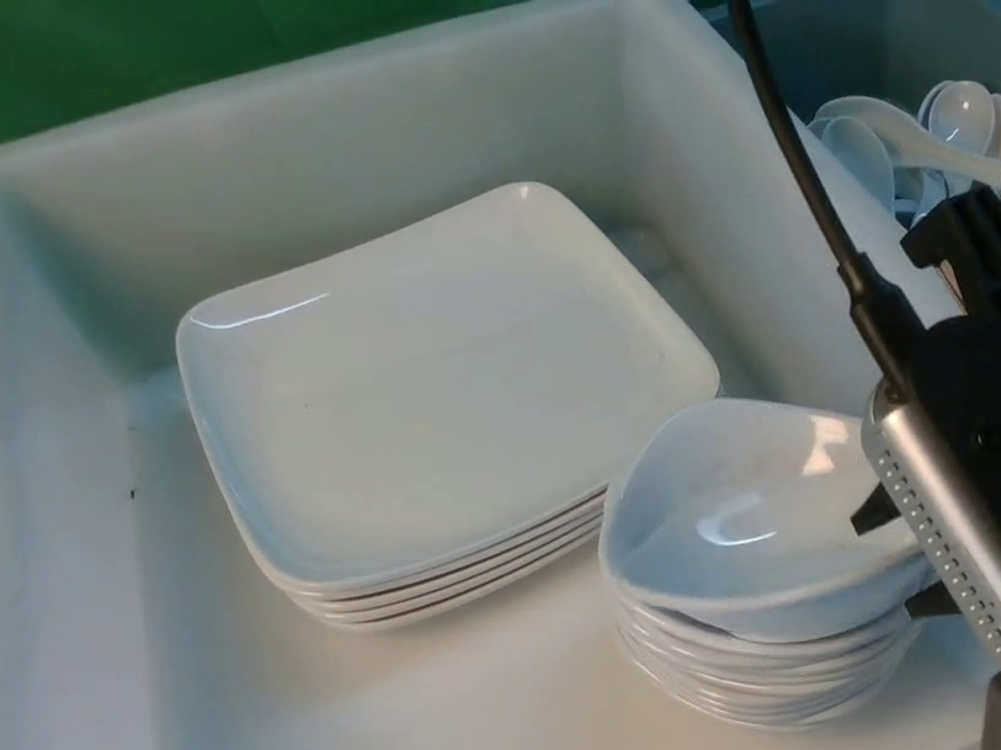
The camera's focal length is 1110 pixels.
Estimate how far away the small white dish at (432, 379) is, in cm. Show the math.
Real size ≈ 23.5 cm
Opposite edges: (214, 474), (664, 303)
Size in pixels = sqrt((664 - 214)^2 + (474 - 303)^2) = 481 px
Distance from the camera = focal length * real size / size in pixels = 1110 * 23.5 / 481 = 54.2 cm
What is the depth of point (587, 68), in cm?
64.9
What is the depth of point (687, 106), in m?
0.599
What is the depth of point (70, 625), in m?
0.476
